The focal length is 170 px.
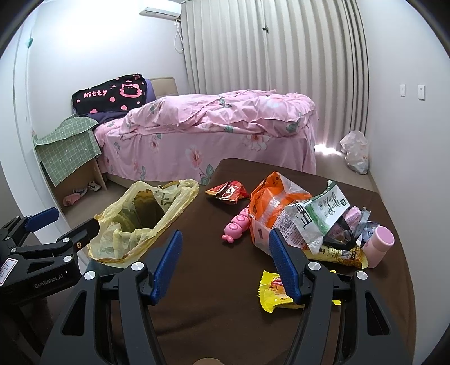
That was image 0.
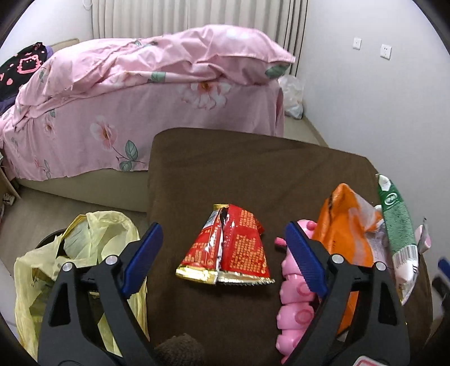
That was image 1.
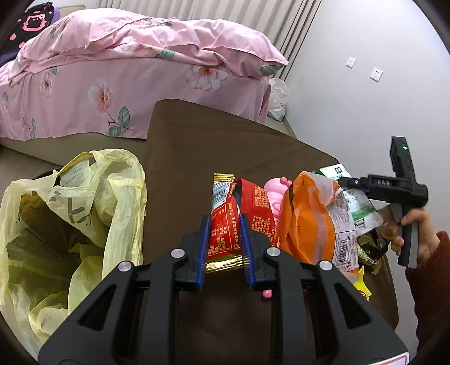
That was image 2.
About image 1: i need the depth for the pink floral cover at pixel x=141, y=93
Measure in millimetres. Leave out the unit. 335
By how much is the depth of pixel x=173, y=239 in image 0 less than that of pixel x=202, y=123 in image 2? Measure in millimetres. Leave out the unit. 187
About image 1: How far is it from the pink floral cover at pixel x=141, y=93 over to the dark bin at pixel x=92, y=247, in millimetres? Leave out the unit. 344
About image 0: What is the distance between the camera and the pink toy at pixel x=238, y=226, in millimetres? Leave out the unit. 300
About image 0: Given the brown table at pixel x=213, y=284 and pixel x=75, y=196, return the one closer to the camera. brown table at pixel x=213, y=284
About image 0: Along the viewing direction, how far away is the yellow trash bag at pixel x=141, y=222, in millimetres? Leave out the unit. 505
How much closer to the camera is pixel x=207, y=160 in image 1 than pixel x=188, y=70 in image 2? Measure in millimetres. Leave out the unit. 113
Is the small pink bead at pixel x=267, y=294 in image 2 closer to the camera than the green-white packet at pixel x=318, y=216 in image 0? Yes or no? Yes
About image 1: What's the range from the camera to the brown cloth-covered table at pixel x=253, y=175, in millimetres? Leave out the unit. 240
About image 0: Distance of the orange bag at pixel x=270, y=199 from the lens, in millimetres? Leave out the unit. 308
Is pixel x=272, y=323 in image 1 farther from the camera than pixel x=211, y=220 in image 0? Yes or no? No
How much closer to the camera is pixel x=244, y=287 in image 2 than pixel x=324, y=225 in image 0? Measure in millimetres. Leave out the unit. 94
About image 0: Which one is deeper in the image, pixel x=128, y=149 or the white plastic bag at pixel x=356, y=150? white plastic bag at pixel x=356, y=150
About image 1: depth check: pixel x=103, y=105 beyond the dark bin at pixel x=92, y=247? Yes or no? Yes
